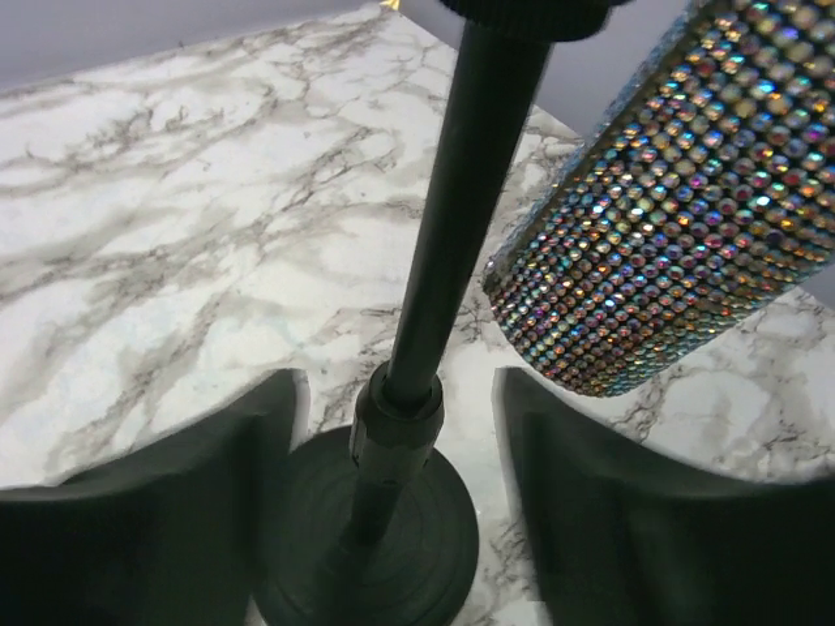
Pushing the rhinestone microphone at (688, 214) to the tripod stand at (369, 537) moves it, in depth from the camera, farther
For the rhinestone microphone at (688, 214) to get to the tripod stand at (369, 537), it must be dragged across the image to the left.
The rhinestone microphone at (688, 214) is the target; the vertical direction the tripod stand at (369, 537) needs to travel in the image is up.
